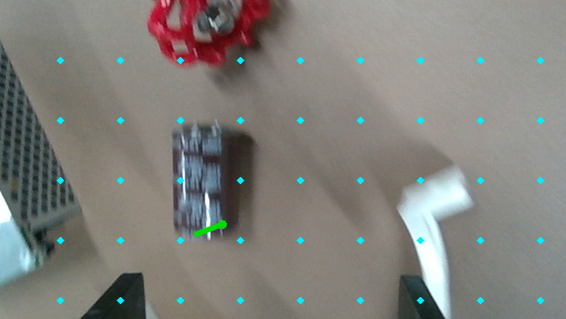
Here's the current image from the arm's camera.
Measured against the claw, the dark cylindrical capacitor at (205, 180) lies left.
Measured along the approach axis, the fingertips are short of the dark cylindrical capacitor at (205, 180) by 0.9 inches.
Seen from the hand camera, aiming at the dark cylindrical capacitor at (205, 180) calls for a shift up.
